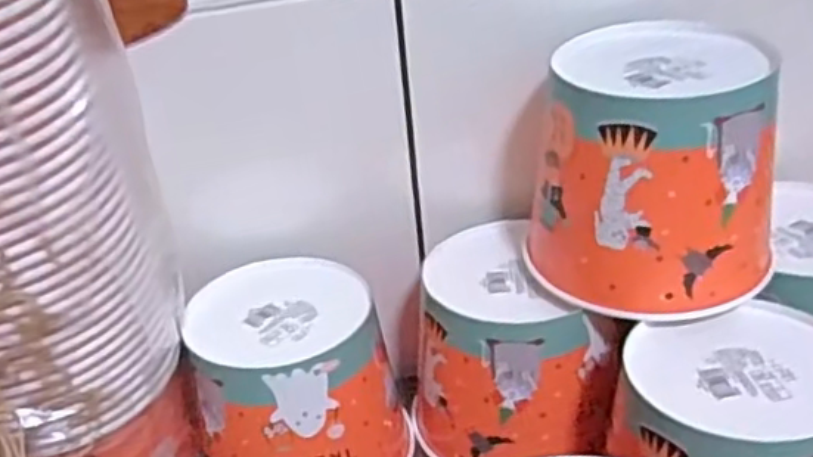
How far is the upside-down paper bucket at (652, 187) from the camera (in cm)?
54.1
